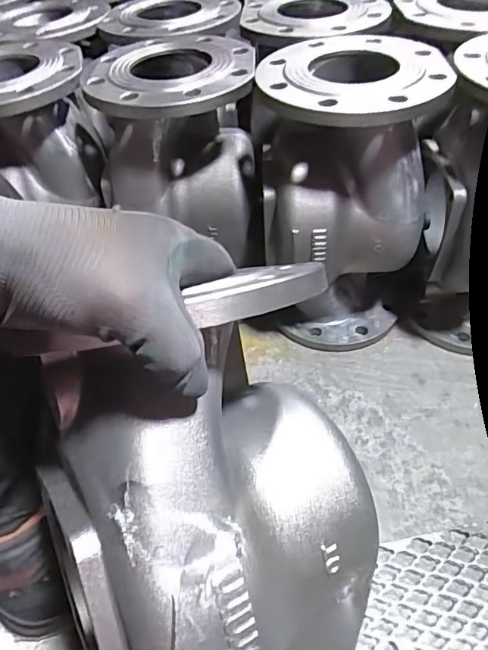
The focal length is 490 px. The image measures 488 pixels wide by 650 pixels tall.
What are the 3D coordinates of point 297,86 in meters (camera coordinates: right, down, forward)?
(0.056, -0.249, 0.509)

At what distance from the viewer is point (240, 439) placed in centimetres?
32.3

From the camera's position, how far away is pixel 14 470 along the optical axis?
1.244 ft

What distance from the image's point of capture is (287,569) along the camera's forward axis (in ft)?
0.959

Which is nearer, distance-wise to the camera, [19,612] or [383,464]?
[19,612]

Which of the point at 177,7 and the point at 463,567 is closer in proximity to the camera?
the point at 463,567

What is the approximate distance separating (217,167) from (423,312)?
372 millimetres

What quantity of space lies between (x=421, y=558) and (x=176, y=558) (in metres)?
0.387

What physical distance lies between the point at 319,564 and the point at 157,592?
113 millimetres

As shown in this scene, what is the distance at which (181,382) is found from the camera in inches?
9.02

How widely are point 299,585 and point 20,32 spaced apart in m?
0.813

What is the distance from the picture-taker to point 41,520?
44.2cm

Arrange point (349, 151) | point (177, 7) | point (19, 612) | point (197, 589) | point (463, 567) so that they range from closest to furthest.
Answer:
point (197, 589) < point (19, 612) < point (463, 567) < point (349, 151) < point (177, 7)

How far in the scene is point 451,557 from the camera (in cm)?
52.6

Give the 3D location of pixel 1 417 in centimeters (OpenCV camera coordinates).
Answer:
(-17.4, 6.6, 35.0)

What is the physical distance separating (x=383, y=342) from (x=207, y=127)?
39.4 centimetres

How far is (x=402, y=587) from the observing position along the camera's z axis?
510mm

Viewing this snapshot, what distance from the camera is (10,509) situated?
41.3 centimetres

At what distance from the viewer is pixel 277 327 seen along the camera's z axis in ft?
2.468

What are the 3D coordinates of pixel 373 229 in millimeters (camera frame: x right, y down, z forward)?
(155, -114, 580)

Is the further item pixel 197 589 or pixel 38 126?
pixel 38 126

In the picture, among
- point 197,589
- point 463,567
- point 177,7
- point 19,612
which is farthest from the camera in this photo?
point 177,7

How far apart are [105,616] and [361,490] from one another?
172 mm
